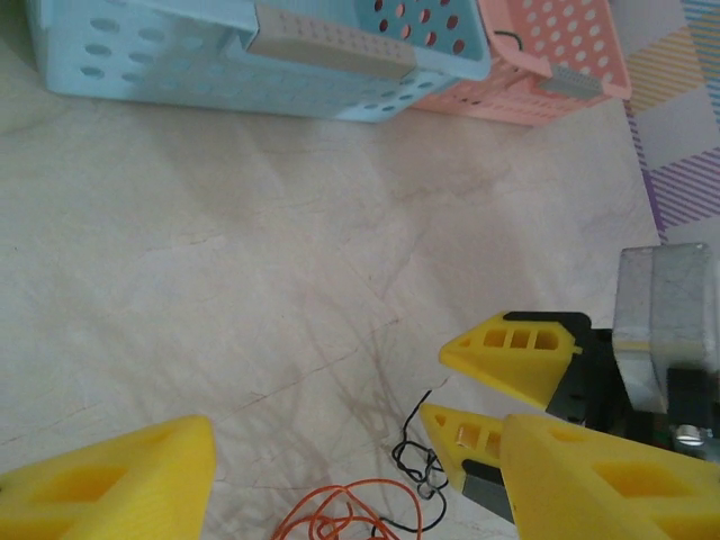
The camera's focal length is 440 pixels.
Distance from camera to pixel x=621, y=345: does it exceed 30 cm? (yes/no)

No.

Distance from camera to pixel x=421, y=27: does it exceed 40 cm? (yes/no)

No.

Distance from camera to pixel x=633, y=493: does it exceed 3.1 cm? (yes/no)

Yes.

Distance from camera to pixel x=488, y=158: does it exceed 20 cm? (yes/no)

Yes.

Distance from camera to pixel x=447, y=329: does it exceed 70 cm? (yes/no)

No.

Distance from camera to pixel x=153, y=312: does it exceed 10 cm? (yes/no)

Yes.

